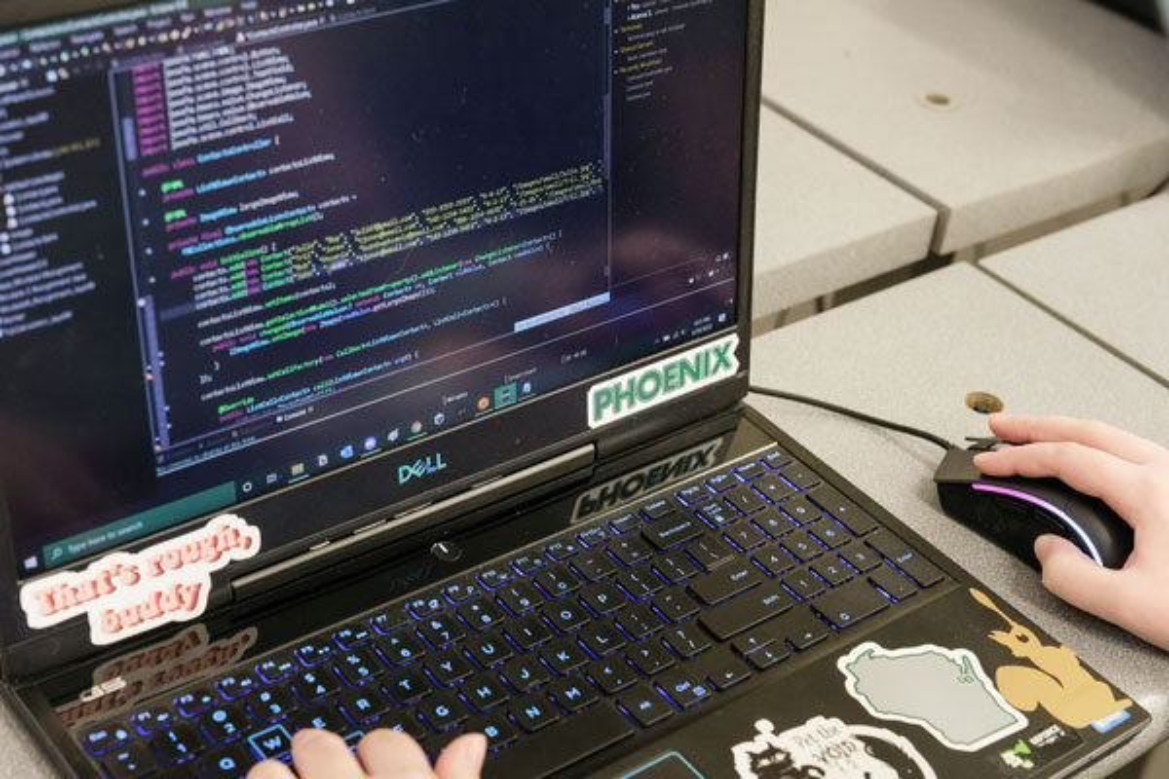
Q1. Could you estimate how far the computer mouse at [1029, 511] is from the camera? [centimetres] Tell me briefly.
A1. Approximately 103.8 centimetres.

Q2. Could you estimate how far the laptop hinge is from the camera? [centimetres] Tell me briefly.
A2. Approximately 101.1 centimetres.

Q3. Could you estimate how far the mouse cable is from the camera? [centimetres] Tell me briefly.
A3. Approximately 113.9 centimetres.

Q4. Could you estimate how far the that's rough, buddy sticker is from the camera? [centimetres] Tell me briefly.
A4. Approximately 94.3 centimetres.

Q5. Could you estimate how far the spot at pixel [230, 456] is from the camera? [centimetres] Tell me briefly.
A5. Approximately 94.6 centimetres.

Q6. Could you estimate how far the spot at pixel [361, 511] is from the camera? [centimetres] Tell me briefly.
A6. Approximately 99.4 centimetres.

